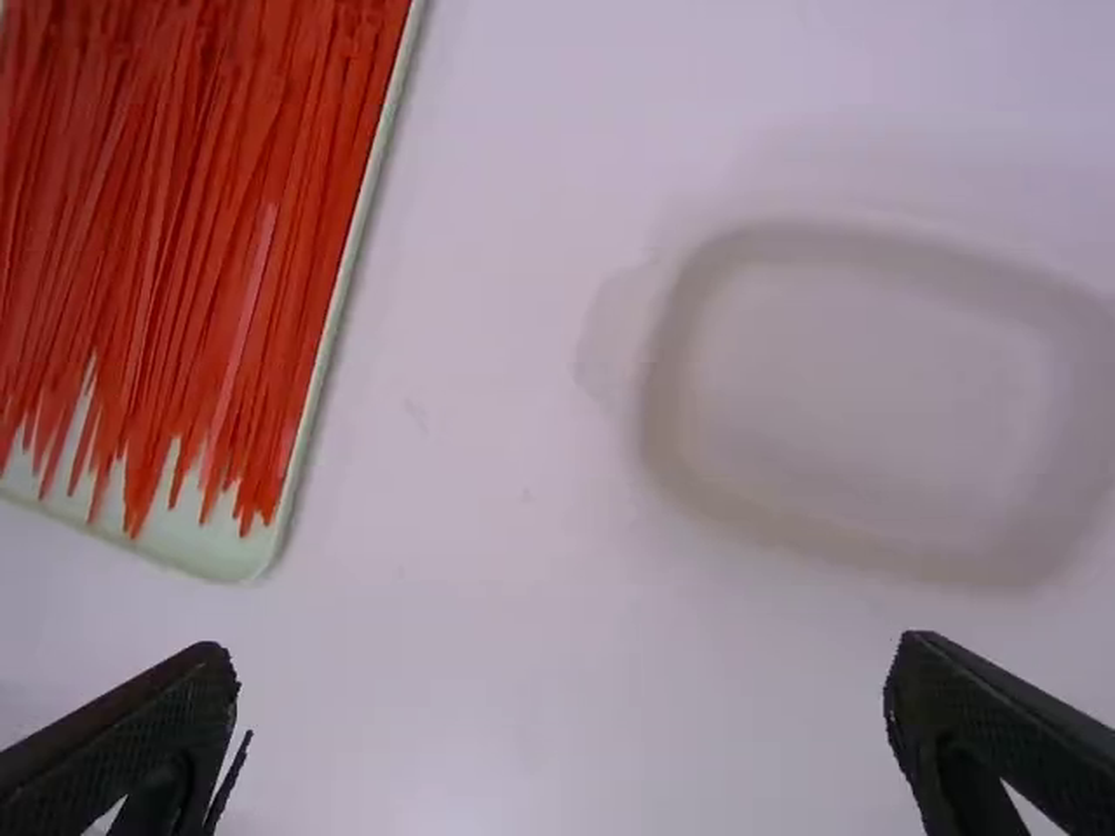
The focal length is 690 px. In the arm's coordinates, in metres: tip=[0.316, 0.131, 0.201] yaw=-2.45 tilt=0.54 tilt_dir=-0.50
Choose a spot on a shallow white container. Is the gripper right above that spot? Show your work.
Shallow white container: pixel (819, 525)
Spot straight below the gripper: (676, 518)
Gap right in the picture ~ 0.064 m
Gap up in the picture ~ -0.002 m
Picture right, in the arm's axes = (cos(yaw), sin(yaw)) = (cos(-2.45), sin(-2.45)) = (-0.770, -0.638)
Picture up, in the arm's axes = (-sin(yaw), cos(yaw)) = (0.638, -0.770)
Move = gap right * picture right + gap up * picture up = 0.064 * (-0.770, -0.638) + (-0.002) * (0.638, -0.770) = (-0.051, -0.039) m
New position = tip + move = (0.316, 0.131) + (-0.051, -0.039) = (0.265, 0.092) m
Distance to move = sqrt((-0.051)**2 + (-0.039)**2) = 0.064 m
Lined up (within 0.02 m)? 0.064 >= 0.02, so no
